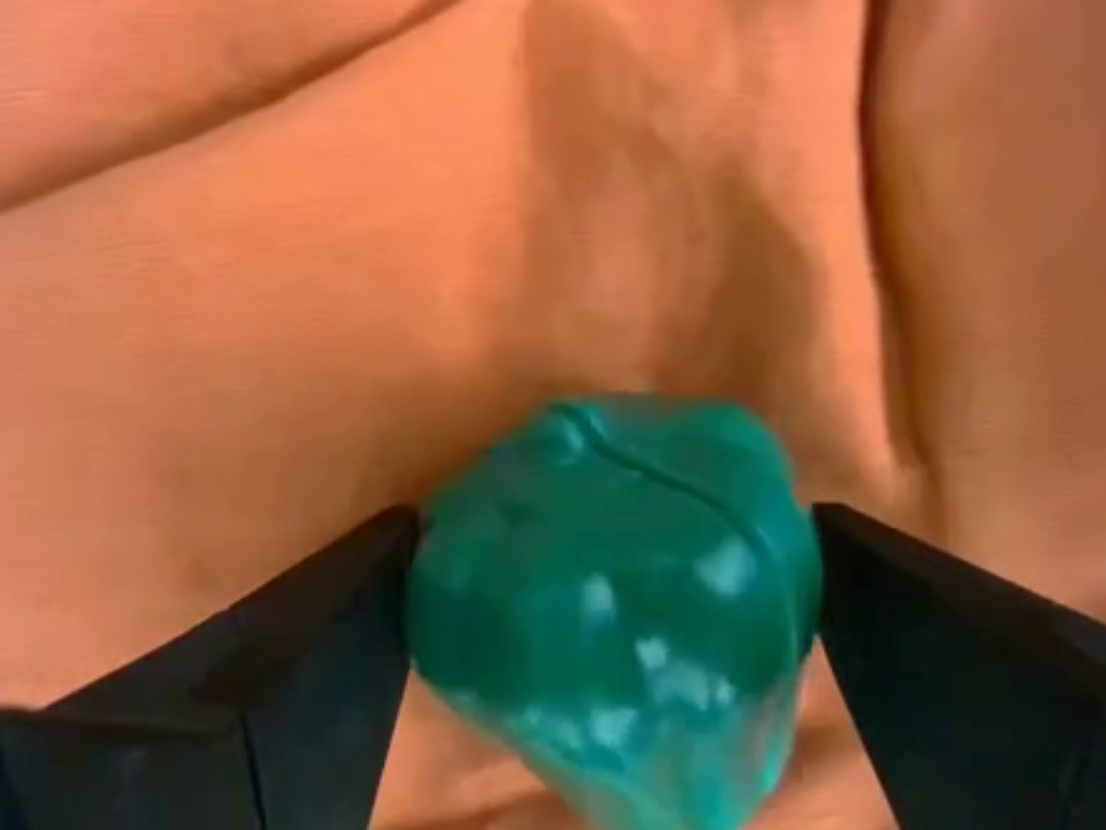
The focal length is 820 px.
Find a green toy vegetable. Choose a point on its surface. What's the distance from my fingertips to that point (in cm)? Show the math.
Where the fingertips would meet: pixel (627, 536), depth ≈ 10.9 cm
Green toy vegetable: pixel (612, 604), depth ≈ 8.3 cm
Forward = object depth - fingertip depth = 8.3 - 10.9 = -2.6 cm
Right of the fingertips ≈ -0.4 cm
Down from the fingertips ≈ 0.2 cm
Total distance = √(forward² + right² + down²) = √((-2.6)² + (-0.4)² + 0.2²) = 2.6 cm
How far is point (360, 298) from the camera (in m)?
0.092
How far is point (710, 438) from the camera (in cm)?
9.2
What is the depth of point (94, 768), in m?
0.042
